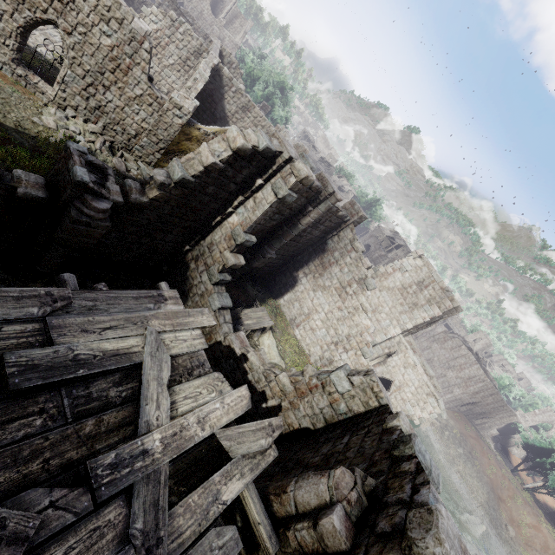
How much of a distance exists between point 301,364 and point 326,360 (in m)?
1.84

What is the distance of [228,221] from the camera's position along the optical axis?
11.4m

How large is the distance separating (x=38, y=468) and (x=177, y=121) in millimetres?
17032

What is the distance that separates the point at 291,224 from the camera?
1455 cm

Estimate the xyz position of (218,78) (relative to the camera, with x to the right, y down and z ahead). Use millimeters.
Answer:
(-4796, -16069, 22406)

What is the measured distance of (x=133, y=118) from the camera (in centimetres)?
1545

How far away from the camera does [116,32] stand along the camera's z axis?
42.6ft

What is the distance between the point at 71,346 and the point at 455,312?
25729mm

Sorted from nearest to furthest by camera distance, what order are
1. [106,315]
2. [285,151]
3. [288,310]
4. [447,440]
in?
[106,315], [285,151], [288,310], [447,440]

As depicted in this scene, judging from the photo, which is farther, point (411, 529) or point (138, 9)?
point (138, 9)

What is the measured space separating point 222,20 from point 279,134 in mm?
68517

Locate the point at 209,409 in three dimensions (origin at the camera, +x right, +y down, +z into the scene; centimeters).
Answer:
(-96, 186, 390)

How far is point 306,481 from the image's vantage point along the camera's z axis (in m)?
4.15

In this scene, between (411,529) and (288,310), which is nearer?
(411,529)

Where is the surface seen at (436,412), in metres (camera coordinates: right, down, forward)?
(11.07, 9.38, 19.30)

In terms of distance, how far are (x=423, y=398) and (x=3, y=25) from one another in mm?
31259

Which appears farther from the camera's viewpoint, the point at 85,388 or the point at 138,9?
the point at 138,9

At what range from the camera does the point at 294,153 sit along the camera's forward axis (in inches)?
415

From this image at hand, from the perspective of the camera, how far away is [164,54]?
69.2 feet

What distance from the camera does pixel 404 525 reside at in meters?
3.13

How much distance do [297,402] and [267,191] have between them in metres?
7.69

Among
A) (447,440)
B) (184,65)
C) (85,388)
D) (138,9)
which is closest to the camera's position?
(85,388)

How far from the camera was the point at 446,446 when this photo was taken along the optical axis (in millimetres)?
36938
